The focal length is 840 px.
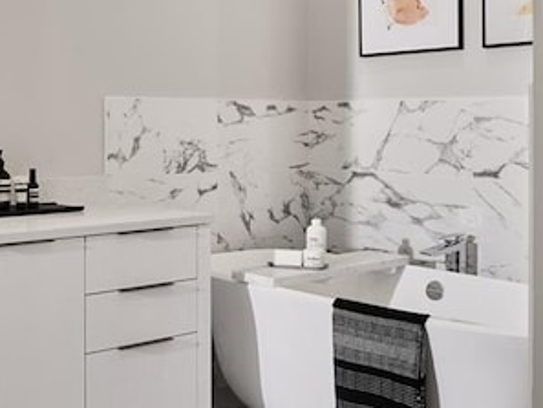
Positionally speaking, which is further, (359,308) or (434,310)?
(434,310)

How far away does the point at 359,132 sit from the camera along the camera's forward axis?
386 centimetres

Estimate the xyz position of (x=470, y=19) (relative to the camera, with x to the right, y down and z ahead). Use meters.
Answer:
(0.80, -0.75, 3.45)

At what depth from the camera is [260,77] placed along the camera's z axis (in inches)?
152

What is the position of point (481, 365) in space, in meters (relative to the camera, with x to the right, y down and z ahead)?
(0.59, 0.45, 2.49)

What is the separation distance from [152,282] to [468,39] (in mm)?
1663

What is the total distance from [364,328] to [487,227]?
98 cm

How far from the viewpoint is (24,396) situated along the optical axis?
8.05ft

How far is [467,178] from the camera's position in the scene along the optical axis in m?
3.48

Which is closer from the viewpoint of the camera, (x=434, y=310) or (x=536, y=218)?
(x=536, y=218)

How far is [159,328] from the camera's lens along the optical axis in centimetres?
277

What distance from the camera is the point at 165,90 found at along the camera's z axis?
11.4 ft

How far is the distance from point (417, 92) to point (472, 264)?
0.76 meters

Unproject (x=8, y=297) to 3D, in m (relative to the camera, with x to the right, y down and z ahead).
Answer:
(-0.75, 0.27, 2.39)

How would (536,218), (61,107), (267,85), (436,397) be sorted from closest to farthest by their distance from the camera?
(536,218)
(436,397)
(61,107)
(267,85)

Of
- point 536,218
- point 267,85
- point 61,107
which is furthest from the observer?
point 267,85

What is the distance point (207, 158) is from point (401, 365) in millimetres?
1403

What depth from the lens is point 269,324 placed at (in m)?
2.98

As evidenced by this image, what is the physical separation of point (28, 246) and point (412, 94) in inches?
74.4

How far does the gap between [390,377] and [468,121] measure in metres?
1.27

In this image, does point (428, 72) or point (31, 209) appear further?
point (428, 72)

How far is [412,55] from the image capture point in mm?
3646

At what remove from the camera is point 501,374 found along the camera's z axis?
8.11 ft
